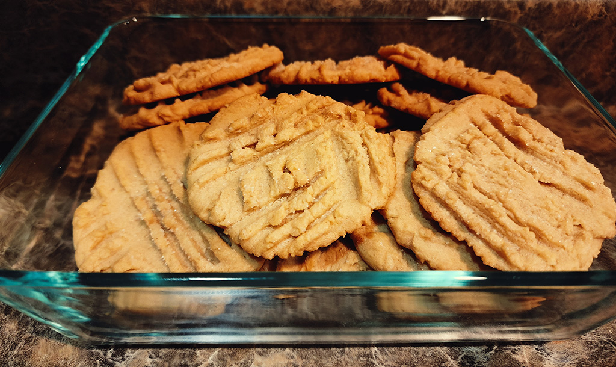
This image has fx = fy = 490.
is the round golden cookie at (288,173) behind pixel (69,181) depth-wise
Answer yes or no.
no
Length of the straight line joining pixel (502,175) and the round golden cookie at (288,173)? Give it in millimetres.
76
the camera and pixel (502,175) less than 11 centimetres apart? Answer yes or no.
no
